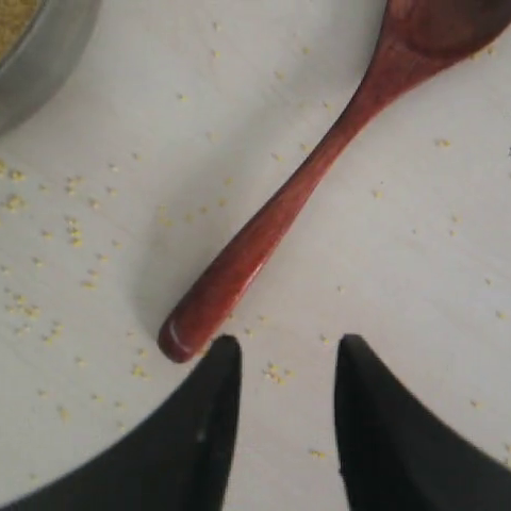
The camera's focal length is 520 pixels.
the spoon seen at column 428, row 36 distance along gripper axis: 9 cm
the spoon seen at column 428, row 36 in-plane fingertip correction: right 5 cm / up 7 cm
